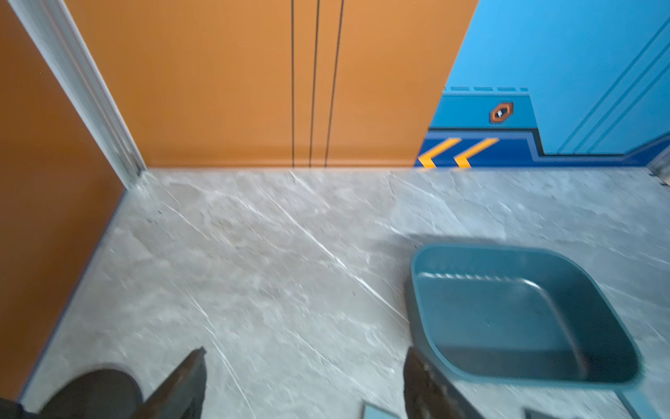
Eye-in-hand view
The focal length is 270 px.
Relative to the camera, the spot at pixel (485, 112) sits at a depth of 22.3 inches.
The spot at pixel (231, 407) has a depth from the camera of 11.8 inches.
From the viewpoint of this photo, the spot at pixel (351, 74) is 18.7 inches away.
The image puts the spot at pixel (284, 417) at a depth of 11.9 inches.
